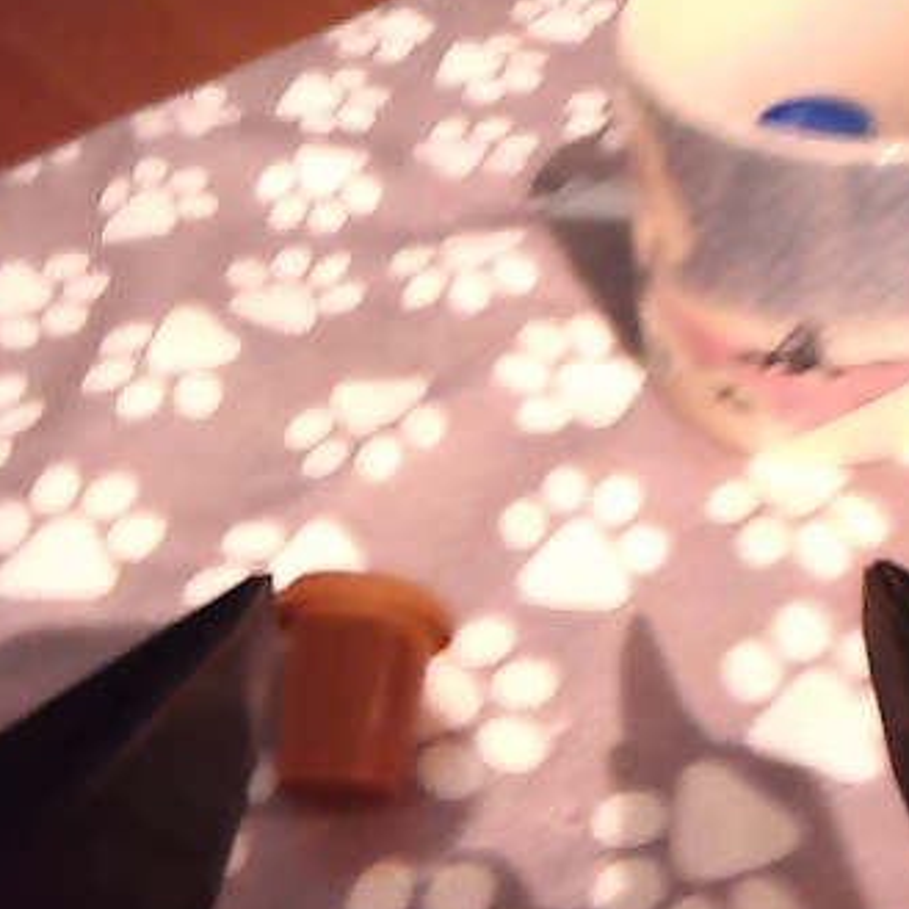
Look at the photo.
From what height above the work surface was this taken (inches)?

7.3

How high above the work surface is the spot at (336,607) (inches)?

0.9

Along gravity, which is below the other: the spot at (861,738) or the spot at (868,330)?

spot at (861,738)

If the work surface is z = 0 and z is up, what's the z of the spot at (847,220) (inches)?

2.5

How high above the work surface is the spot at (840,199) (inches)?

2.6

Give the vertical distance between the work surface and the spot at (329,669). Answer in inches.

0.8

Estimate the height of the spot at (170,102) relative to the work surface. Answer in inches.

0.0

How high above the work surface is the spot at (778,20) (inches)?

2.3

